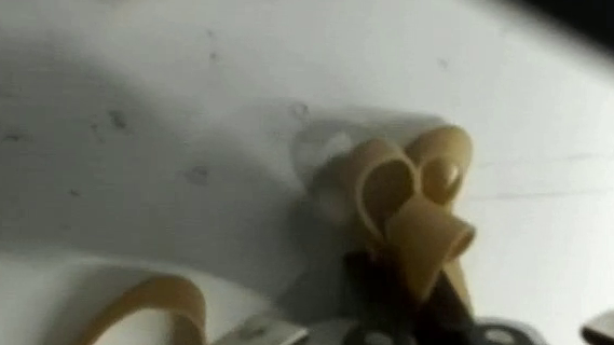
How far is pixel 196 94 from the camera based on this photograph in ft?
0.532

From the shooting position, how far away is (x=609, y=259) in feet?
0.597

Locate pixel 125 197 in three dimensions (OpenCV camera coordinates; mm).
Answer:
(-39, 6, 170)

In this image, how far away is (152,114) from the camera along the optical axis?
0.163 meters

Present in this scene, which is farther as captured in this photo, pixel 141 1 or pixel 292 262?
pixel 292 262

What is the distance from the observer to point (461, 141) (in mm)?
165

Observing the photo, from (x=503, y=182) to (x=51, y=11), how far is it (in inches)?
3.94

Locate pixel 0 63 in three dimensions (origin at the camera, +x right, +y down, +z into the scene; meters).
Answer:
(-0.061, -0.022, 0.157)

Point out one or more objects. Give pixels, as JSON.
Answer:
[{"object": "rounder band", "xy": [191, 301]}]

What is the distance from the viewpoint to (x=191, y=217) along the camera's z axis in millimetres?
172

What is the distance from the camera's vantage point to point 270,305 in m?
0.182

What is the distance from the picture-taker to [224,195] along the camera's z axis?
17.1 cm

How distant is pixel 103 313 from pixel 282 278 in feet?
0.139

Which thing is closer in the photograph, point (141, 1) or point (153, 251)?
point (141, 1)

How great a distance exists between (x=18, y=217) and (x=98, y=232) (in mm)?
18

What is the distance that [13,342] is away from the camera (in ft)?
0.597

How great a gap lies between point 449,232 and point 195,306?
6.1 centimetres
